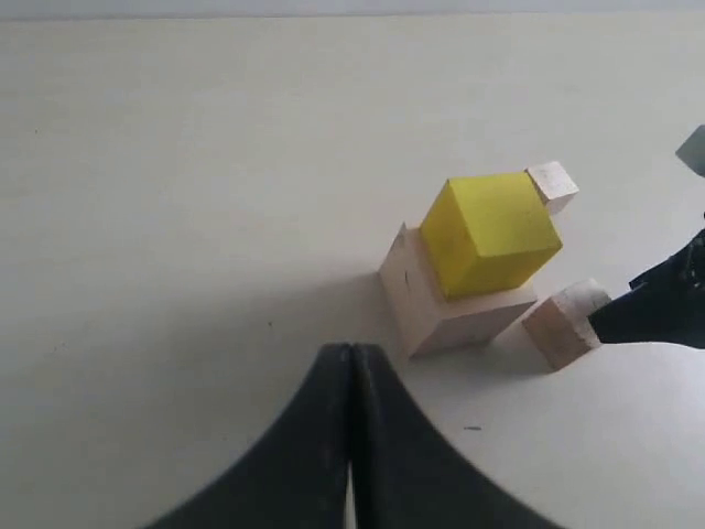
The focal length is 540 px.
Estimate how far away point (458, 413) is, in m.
0.41
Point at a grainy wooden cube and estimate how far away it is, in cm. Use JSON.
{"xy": [432, 324], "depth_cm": 38.1}
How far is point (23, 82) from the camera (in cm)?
49.7
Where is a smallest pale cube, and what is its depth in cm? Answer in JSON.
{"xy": [559, 327], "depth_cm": 43.1}
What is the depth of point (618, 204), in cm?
56.6
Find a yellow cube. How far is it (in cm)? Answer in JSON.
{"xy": [488, 231], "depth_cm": 33.3}
